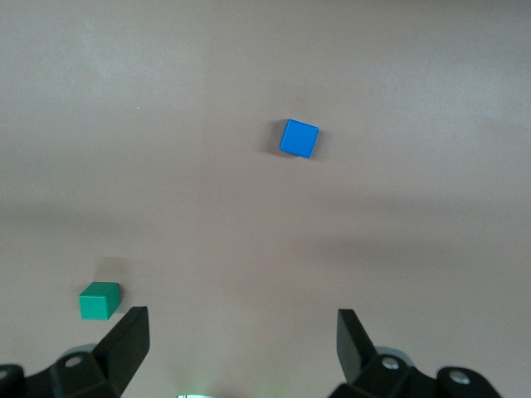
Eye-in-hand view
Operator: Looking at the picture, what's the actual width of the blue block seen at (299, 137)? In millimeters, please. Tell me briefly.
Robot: I'd estimate 50mm.
